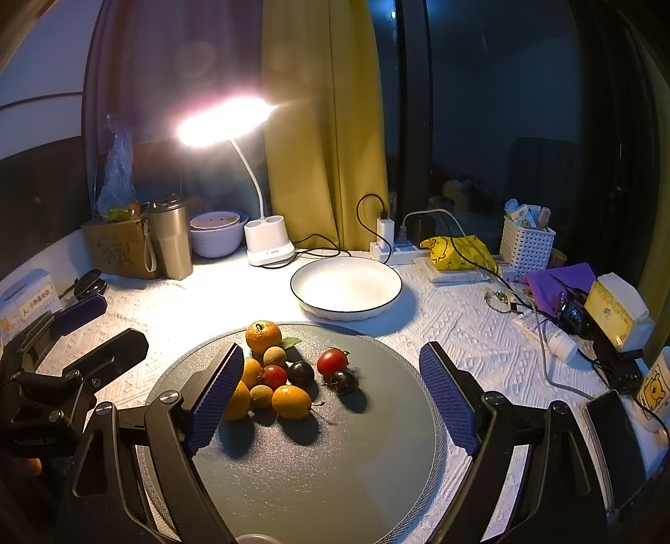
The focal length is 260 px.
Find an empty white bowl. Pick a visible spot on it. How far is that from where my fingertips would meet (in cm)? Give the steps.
Where the fingertips would meet: pixel (333, 344), depth ≈ 12.9 cm
Empty white bowl: pixel (346, 289), depth ≈ 43.0 cm
Ahead = object depth − fingertip depth = 43.0 − 12.9 = 30.1 cm
Right of the fingertips ≈ 2.3 cm
Down from the fingertips ≈ -1.0 cm
Distance = √(ahead² + right² + down²) = √(30.1² + 2.3² + (-1.0)²) = 30.2 cm
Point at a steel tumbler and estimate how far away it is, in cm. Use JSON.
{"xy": [169, 239], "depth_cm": 41.2}
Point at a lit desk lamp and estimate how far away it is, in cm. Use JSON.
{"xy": [267, 247], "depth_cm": 55.4}
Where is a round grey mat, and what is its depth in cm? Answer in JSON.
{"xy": [335, 469], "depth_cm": 17.1}
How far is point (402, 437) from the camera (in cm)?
19.6
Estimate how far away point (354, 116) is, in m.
0.430
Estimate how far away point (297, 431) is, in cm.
20.6
